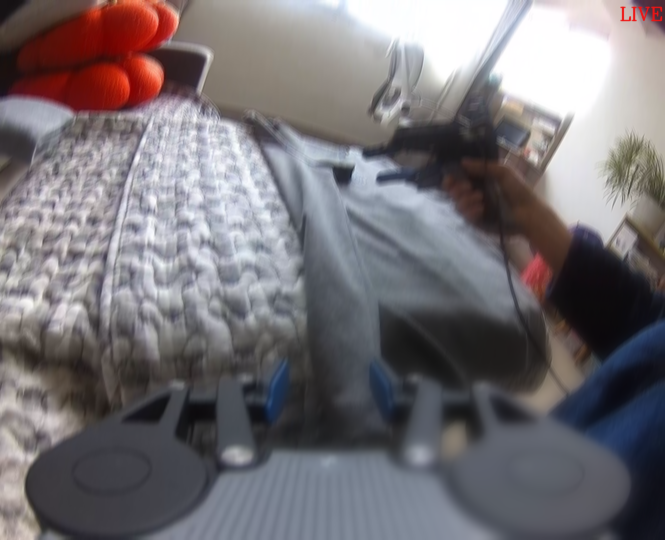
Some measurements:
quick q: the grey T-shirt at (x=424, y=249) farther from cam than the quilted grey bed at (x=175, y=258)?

yes

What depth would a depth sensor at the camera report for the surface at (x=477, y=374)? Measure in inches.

About 11.9 inches from the camera.

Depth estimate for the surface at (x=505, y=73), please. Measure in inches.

It's 77.8 inches away.

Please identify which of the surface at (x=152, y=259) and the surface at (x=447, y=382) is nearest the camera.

Going with the surface at (x=152, y=259).

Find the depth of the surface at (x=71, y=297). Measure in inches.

Around 5.8 inches.

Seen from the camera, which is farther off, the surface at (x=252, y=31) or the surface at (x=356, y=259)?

The surface at (x=252, y=31) is more distant.

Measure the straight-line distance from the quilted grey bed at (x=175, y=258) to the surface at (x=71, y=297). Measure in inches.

Estimated: 3.2 inches.

